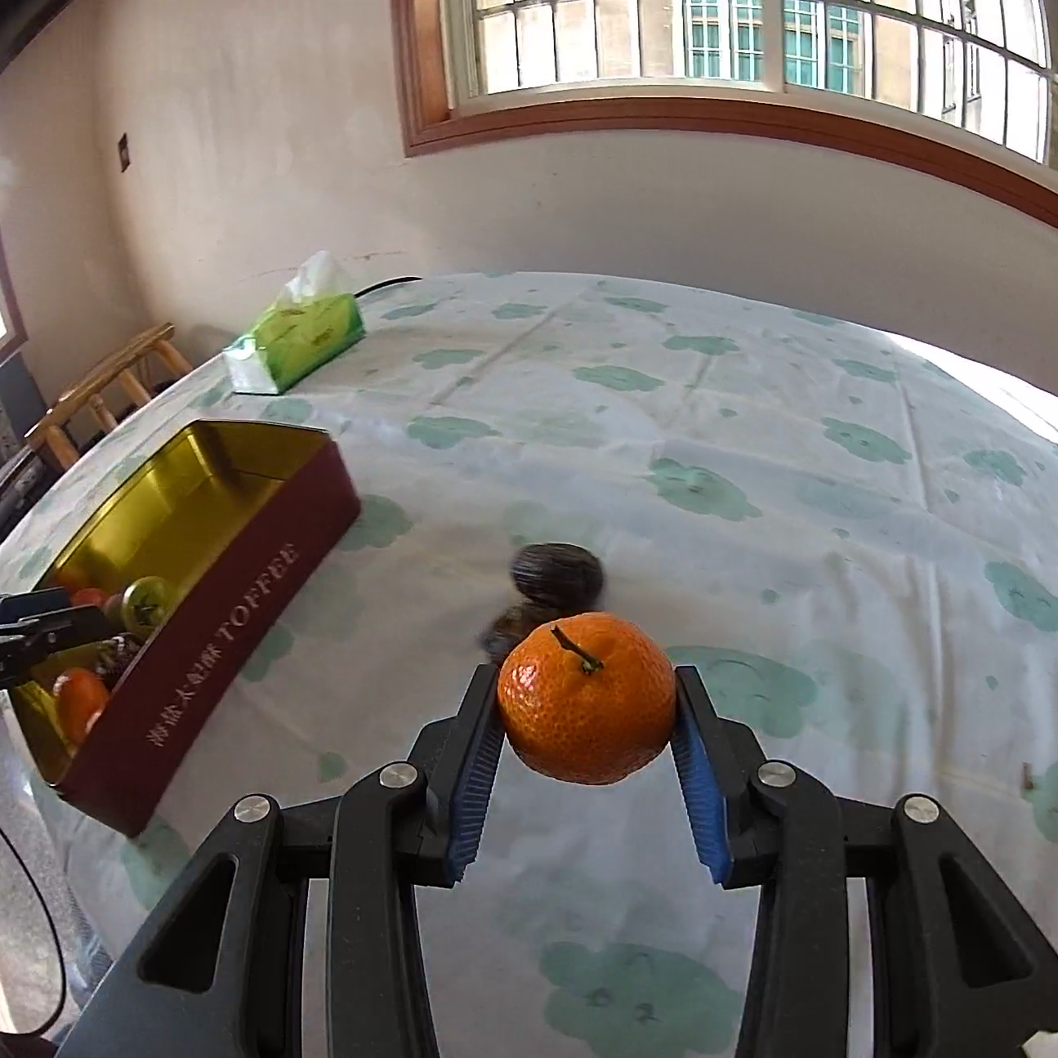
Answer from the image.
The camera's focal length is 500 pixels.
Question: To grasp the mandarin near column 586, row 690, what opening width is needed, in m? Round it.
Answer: Roughly 0.04 m.

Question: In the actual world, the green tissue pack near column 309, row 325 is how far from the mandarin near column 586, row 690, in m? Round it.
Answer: That's roughly 0.49 m.

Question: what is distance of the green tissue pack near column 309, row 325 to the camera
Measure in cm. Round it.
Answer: It's 41 cm away.

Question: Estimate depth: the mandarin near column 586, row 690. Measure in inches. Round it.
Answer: I'd estimate 4 in.

